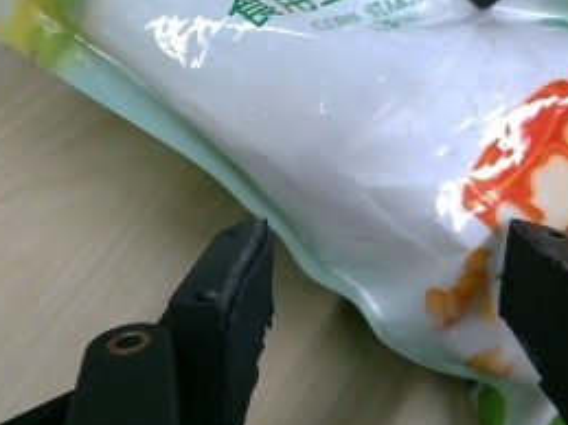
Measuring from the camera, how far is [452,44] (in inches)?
3.68

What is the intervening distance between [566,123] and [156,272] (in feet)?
0.378

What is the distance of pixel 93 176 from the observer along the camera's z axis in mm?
163

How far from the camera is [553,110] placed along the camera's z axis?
0.087 metres

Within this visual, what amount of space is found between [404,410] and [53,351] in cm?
9.6

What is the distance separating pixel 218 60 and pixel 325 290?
0.075 metres

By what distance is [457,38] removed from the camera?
9.4 cm

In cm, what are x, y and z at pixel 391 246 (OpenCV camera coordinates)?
(2.1, 0.7, 8.9)

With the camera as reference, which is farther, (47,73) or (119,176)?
(47,73)

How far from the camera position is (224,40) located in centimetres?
9.7

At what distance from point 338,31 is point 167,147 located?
89 millimetres

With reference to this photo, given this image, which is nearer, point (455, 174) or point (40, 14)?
point (455, 174)

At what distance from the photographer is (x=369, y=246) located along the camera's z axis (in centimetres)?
9.1

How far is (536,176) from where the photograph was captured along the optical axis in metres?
0.085

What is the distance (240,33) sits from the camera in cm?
9.7

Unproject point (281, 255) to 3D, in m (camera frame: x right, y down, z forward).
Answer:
(0.000, 0.013, 0.146)
